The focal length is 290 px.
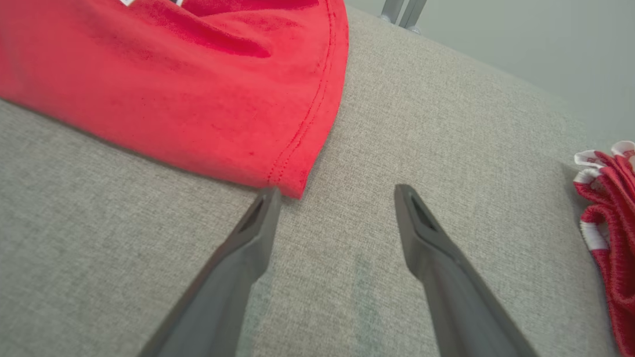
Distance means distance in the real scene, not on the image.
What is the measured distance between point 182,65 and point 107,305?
0.12 metres

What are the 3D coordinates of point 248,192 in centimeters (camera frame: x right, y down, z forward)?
(-3.7, 0.7, 15.5)

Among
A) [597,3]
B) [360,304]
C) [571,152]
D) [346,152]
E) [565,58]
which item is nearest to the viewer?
[360,304]

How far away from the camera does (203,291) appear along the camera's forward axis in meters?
0.07

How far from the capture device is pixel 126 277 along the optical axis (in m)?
0.13

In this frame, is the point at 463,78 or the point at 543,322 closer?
the point at 543,322

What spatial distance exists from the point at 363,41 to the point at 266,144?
179 millimetres

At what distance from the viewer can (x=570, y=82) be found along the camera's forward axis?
21.52 inches

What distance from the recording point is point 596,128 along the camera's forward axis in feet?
0.94

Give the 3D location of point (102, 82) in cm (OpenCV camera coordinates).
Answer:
(-11.0, -4.9, 14.6)

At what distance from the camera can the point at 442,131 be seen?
0.700ft

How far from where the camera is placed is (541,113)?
272mm

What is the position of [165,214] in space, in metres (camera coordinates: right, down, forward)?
(-0.074, 0.017, 0.141)

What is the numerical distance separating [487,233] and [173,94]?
195mm

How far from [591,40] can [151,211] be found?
72.9 cm

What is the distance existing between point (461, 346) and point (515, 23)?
26.01 inches

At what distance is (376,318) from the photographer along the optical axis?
13.6 centimetres

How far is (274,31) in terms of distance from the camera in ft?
0.72

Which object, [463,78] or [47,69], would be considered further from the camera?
[463,78]

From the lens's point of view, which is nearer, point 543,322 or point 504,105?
point 543,322

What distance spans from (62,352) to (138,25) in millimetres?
165

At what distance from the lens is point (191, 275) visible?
131 millimetres

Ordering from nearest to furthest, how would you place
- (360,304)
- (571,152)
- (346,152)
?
(360,304) < (346,152) < (571,152)
